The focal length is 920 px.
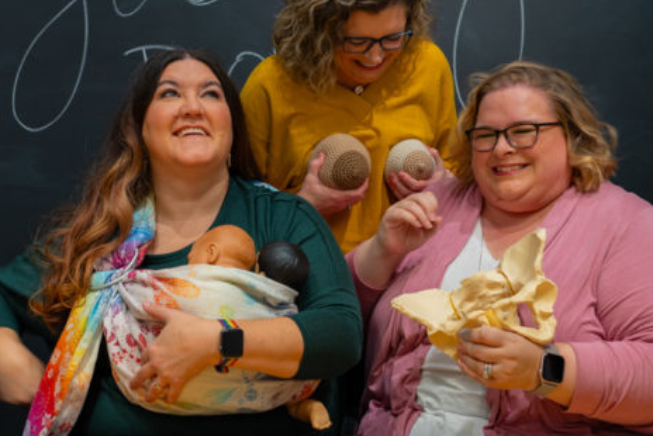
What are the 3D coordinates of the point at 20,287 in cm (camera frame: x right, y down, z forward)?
(-73, 17, 219)

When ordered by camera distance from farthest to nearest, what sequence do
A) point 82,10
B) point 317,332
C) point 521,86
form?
1. point 82,10
2. point 521,86
3. point 317,332

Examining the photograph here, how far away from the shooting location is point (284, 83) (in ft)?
8.63

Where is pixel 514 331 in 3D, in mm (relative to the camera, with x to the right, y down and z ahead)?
(357, 215, 1782)

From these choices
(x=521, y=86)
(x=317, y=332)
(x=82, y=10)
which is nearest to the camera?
(x=317, y=332)

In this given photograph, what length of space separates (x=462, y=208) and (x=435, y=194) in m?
0.13

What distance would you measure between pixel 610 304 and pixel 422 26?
3.27ft

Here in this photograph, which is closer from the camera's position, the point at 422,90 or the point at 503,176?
the point at 503,176

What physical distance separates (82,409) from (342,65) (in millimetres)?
1173

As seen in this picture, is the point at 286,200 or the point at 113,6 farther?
the point at 113,6

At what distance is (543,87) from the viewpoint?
2294 mm

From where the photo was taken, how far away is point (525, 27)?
10.6 ft

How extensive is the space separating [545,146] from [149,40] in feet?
4.88

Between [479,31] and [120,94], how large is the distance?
49.7 inches

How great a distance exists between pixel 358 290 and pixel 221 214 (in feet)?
1.41

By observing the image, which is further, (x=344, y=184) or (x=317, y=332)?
(x=344, y=184)

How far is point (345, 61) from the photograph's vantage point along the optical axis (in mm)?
2574

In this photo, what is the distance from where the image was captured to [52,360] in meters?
2.01

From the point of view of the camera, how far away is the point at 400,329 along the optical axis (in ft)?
7.39

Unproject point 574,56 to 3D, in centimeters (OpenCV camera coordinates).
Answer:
(87, -57, 327)

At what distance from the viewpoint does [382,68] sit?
2.61 meters

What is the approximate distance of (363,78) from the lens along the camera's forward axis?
2.60 m

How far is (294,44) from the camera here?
254 cm
